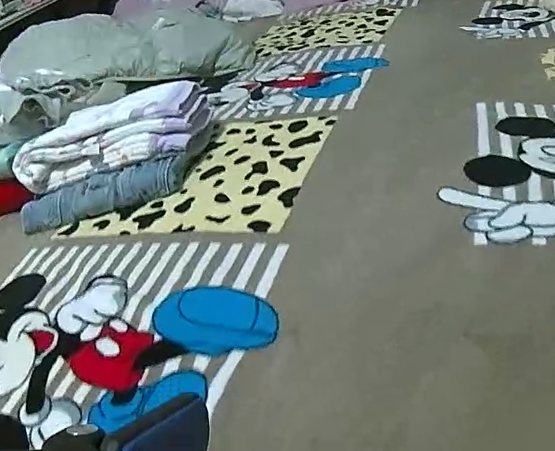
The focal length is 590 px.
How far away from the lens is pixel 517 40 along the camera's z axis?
2.824ft

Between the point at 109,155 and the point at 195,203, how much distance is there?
0.151 m

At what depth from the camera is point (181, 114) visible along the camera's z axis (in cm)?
71.5

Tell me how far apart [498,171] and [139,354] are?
37.2 cm

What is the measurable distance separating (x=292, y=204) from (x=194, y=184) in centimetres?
14.7

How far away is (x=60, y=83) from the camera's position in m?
0.783

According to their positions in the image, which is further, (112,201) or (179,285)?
(112,201)

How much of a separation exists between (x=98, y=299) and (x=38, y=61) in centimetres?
68.3

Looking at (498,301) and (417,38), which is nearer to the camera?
(498,301)

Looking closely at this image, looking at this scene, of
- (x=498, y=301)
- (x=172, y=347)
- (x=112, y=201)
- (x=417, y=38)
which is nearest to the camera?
(x=498, y=301)

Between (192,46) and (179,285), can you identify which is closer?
(179,285)

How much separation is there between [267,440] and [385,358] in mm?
98

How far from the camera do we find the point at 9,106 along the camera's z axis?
726 mm

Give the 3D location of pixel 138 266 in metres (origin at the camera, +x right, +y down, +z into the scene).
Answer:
(-0.138, 0.038, 0.567)

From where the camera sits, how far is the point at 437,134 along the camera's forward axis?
0.642 metres

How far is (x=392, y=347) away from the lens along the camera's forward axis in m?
0.393

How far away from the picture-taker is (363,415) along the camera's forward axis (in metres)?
0.351

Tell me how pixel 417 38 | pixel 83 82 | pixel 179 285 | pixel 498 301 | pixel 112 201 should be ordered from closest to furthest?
pixel 498 301
pixel 179 285
pixel 112 201
pixel 83 82
pixel 417 38

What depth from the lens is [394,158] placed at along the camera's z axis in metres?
0.619

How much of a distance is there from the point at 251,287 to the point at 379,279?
109mm

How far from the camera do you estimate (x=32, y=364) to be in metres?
0.485

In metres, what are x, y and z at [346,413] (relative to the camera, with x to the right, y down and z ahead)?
(0.041, 0.119, 0.357)

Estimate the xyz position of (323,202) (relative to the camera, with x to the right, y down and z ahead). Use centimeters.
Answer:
(4.5, -2.3, 57.8)
